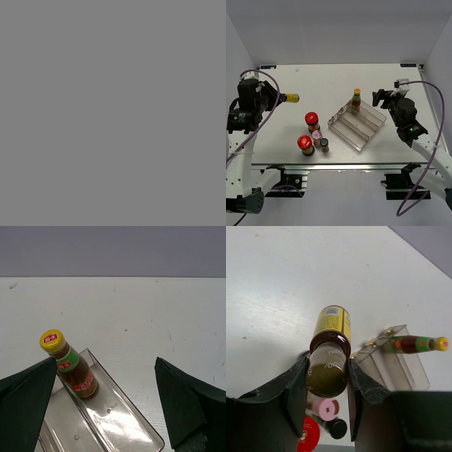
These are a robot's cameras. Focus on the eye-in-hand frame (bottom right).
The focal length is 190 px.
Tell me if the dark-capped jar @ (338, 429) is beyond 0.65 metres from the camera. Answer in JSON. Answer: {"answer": false}
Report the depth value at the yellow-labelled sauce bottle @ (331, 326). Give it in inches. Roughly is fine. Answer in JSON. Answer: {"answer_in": 7}
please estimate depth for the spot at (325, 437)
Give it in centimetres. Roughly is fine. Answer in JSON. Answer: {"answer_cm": 48}
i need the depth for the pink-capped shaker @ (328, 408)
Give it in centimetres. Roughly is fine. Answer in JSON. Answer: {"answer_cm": 37}
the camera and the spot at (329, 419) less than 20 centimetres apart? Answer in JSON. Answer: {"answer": false}
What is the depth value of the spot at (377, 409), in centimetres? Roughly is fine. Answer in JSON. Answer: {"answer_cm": 4}
